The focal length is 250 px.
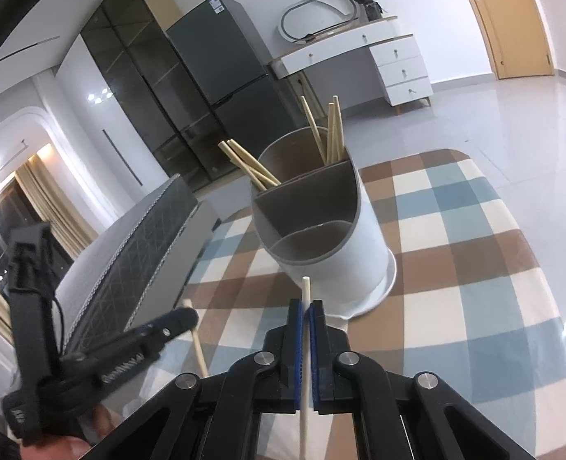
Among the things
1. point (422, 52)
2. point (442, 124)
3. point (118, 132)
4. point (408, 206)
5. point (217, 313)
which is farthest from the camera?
point (118, 132)

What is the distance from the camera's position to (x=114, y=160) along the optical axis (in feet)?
7.18

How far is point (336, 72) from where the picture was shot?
71.47 inches

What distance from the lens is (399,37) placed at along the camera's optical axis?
1.18m

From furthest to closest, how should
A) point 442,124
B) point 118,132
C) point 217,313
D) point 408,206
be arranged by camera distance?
point 118,132 > point 442,124 > point 217,313 > point 408,206

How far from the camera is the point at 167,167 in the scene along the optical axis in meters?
2.18

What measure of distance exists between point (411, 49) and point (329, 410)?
189.1 cm

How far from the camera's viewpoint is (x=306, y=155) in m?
0.26

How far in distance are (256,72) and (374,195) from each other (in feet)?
4.91

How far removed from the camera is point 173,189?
3.643ft

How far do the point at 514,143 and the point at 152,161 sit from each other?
273.1 centimetres

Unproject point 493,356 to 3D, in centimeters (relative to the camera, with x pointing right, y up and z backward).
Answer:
(18.2, -11.0, -14.4)

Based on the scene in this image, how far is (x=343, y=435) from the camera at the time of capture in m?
0.17

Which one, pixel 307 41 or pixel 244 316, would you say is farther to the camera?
pixel 307 41

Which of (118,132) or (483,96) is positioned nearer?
(483,96)

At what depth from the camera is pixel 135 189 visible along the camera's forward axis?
2399mm

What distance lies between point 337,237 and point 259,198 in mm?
91

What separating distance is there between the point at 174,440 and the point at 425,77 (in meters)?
1.96

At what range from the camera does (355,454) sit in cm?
14.6

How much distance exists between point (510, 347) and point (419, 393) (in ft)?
0.62

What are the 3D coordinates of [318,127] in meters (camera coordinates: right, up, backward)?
(0.033, 0.102, -0.235)

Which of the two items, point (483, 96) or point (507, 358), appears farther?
point (483, 96)

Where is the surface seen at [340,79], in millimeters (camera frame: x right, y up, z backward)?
(456, 1297, -1855)
